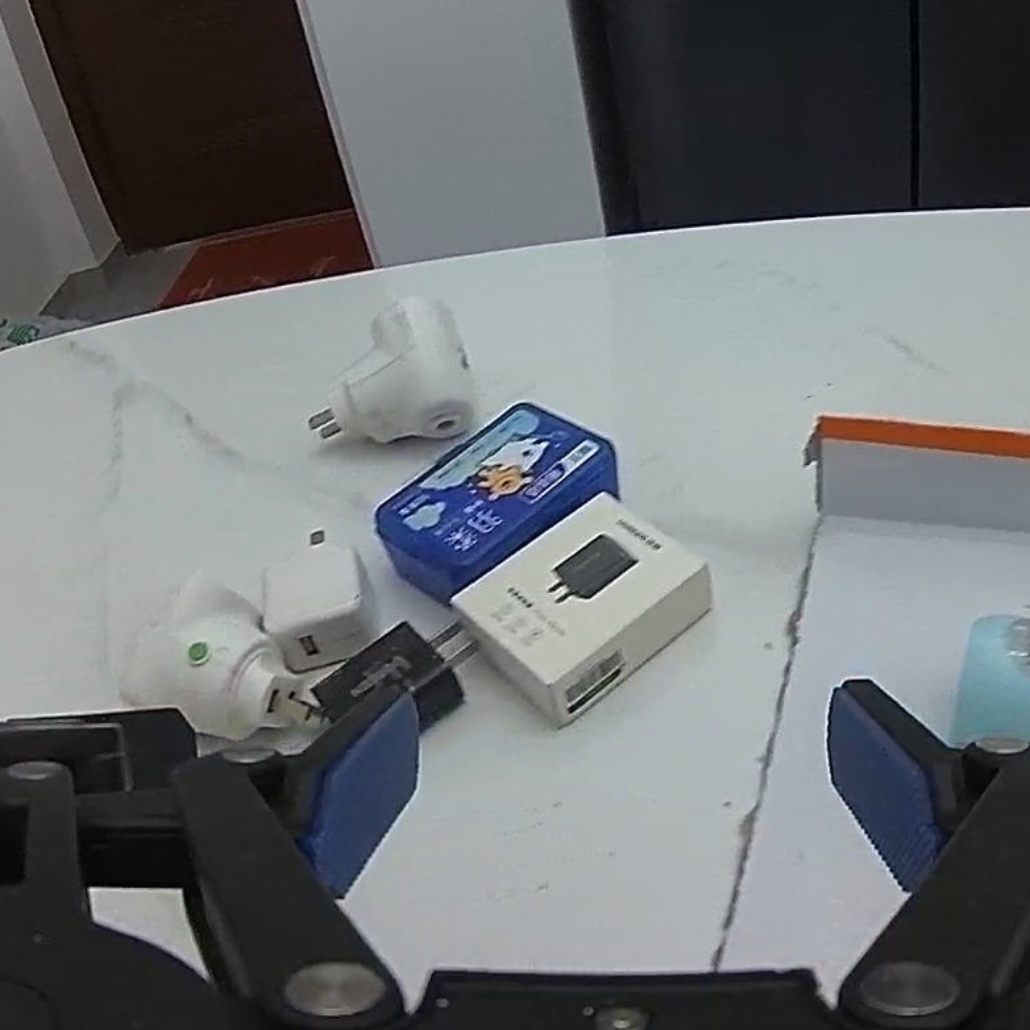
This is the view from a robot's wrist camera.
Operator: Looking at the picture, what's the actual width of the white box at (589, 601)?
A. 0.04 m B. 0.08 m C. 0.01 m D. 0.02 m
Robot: B
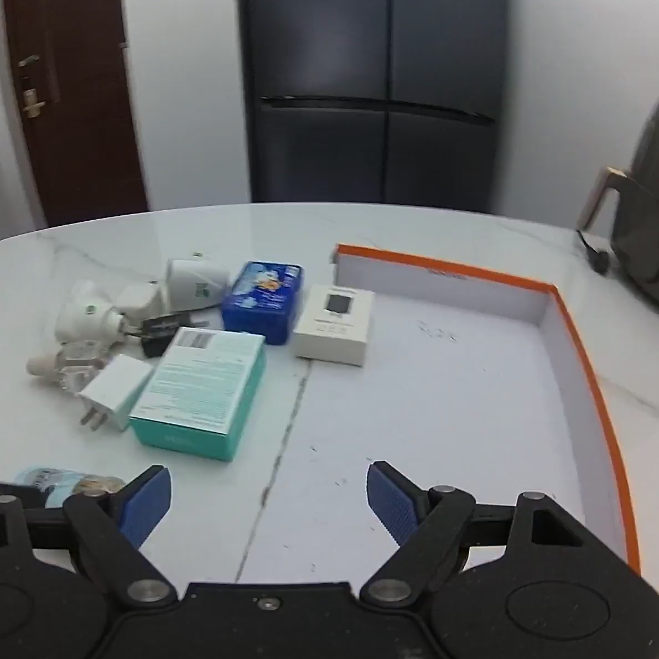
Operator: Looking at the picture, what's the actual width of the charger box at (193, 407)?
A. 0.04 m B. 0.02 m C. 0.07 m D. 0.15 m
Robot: C
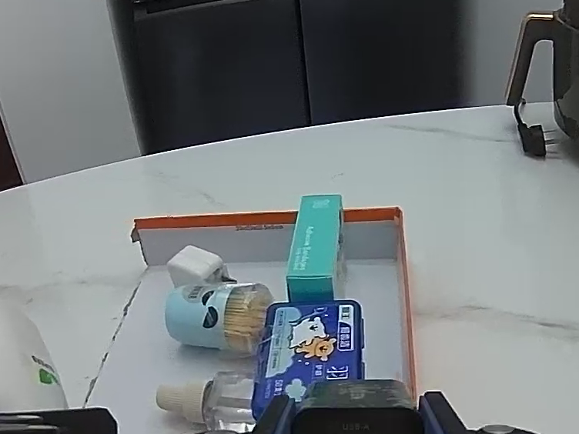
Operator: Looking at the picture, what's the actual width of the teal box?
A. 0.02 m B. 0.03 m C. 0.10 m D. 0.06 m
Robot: B
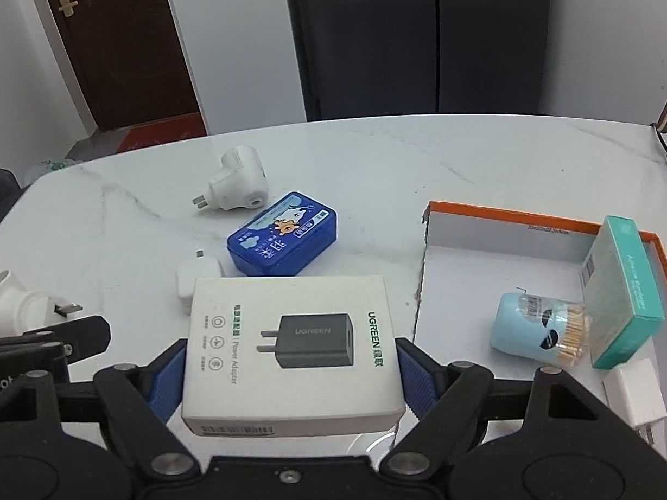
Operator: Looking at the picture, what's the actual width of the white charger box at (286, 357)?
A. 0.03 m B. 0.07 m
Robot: B
